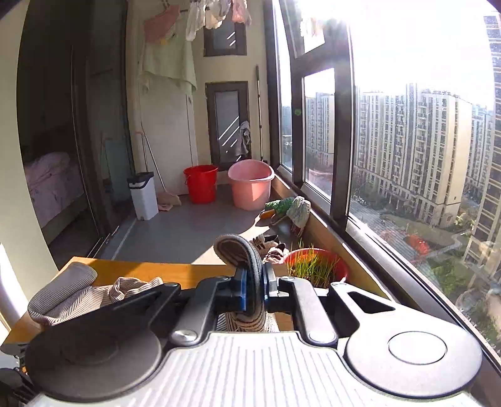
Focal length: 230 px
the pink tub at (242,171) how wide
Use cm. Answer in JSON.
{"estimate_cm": 35.6}
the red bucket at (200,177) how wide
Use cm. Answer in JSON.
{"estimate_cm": 27.8}
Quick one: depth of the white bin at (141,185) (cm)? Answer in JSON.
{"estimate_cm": 182.2}
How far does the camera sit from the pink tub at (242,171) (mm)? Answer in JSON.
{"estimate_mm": 2240}
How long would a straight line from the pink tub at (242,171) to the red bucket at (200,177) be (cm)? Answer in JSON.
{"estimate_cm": 40.9}
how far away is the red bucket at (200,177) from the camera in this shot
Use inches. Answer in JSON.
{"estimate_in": 83.2}
